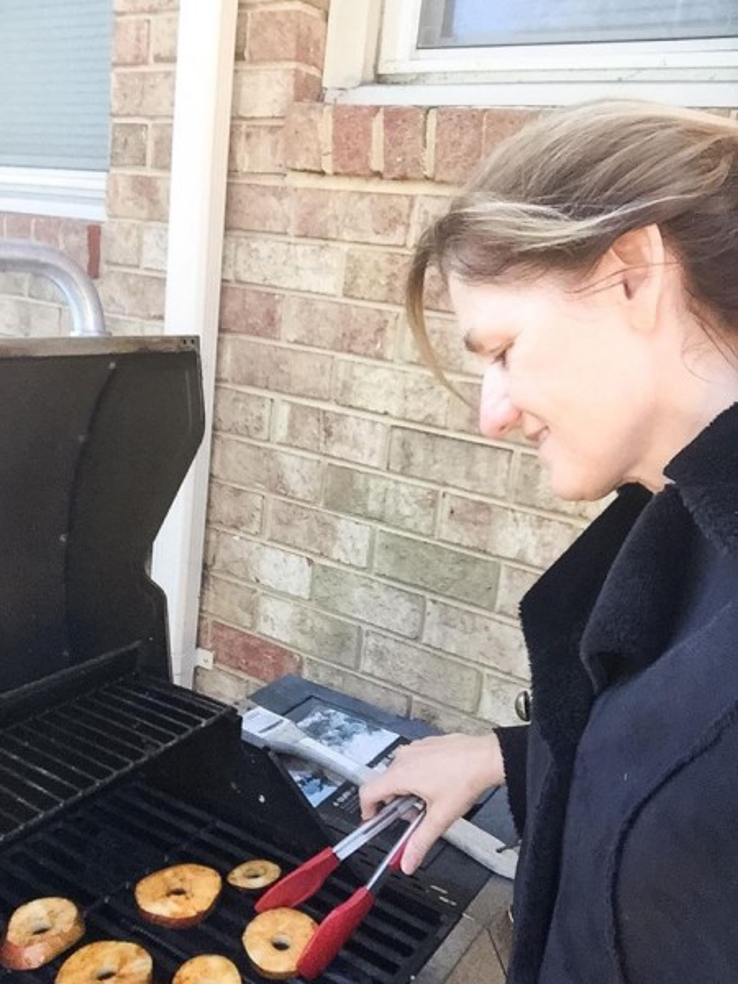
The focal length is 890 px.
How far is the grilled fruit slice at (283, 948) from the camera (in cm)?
96.3
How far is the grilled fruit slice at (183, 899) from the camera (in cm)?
101.1
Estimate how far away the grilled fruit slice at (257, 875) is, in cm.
106.1
